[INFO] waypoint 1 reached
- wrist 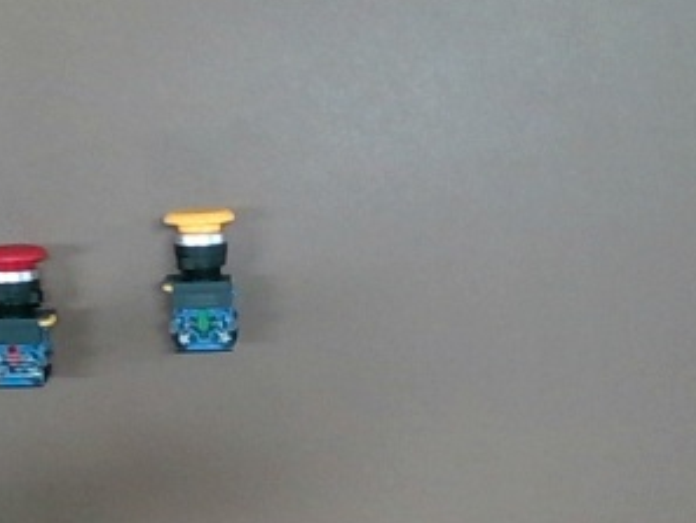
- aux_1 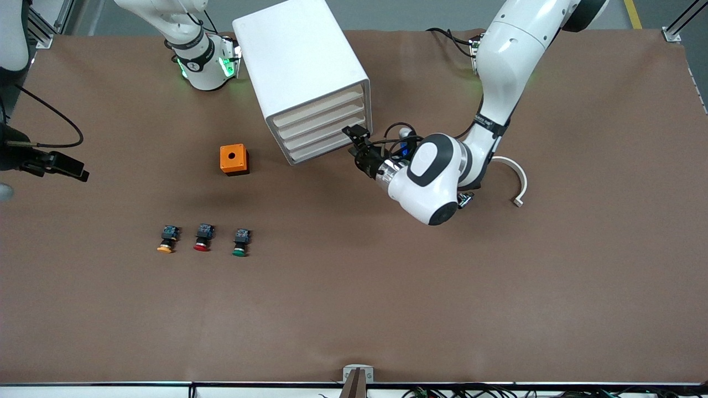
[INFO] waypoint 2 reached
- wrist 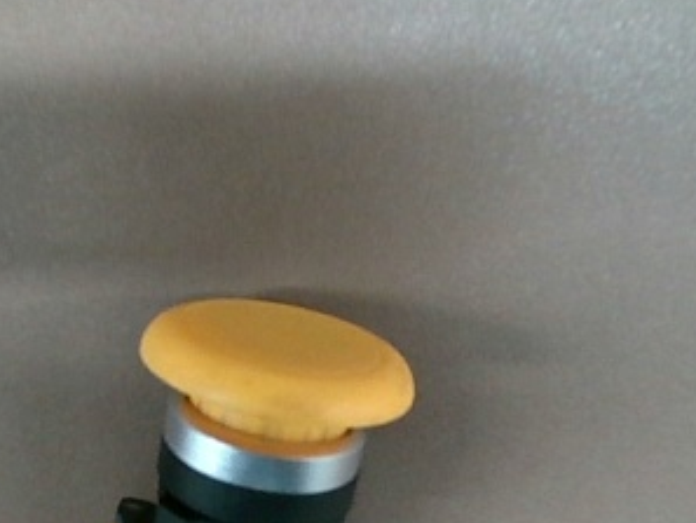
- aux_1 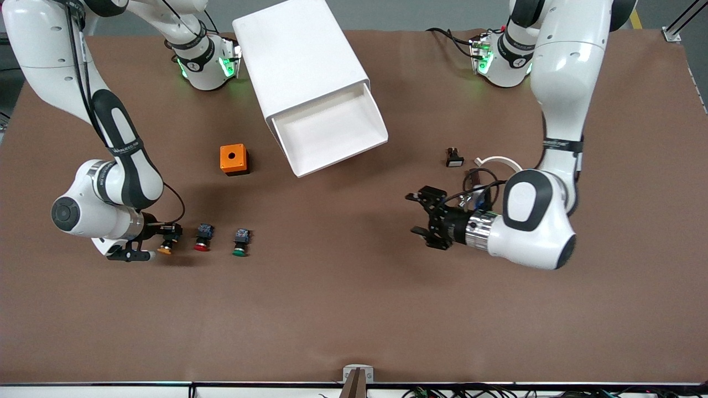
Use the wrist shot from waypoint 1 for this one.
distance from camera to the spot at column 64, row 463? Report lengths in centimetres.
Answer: 52.1 centimeters
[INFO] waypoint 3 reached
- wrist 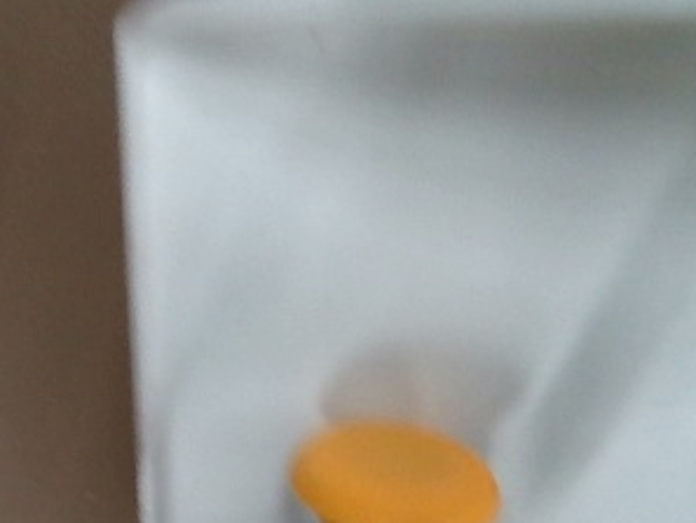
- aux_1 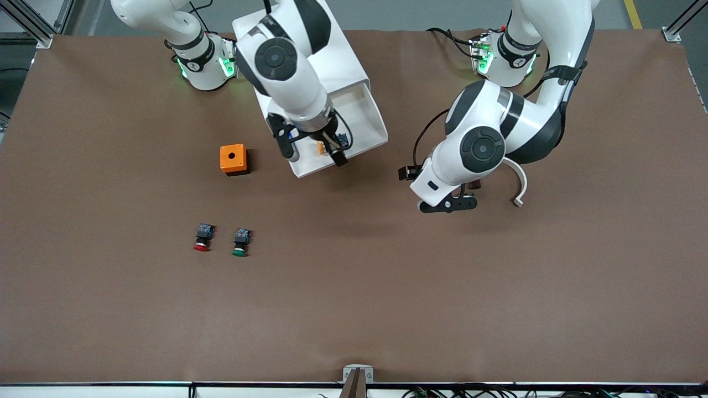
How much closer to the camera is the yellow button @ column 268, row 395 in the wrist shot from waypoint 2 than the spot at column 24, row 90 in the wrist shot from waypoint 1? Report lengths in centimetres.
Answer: 37.6 centimeters
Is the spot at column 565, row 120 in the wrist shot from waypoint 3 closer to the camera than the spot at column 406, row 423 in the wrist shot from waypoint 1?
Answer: yes
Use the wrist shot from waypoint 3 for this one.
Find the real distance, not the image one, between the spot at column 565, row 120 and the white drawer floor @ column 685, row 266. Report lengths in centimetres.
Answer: 4.3 centimeters
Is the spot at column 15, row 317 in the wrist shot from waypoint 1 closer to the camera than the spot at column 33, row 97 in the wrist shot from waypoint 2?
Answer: no
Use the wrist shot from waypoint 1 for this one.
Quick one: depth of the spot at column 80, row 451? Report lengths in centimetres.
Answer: 52.2 centimeters
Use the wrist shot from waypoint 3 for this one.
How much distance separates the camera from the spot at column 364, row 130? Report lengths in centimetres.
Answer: 17.4 centimeters
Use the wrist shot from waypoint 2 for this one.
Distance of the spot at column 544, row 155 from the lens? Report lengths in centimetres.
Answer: 14.4 centimeters
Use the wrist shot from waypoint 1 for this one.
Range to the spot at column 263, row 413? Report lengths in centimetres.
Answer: 53.1 centimeters
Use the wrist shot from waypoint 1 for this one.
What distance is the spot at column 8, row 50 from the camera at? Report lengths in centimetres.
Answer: 49.8 centimeters
